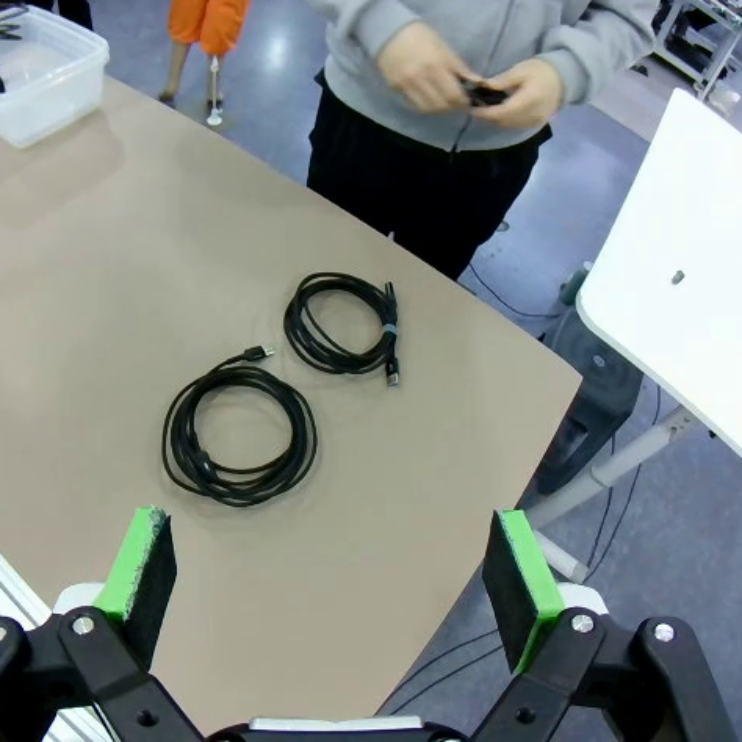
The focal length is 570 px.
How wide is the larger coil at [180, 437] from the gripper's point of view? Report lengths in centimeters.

15.7 cm

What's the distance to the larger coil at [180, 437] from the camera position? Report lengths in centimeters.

54.9 cm

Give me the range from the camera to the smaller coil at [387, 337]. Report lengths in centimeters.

63.4 cm

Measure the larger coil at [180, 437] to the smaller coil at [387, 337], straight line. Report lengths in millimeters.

254 mm

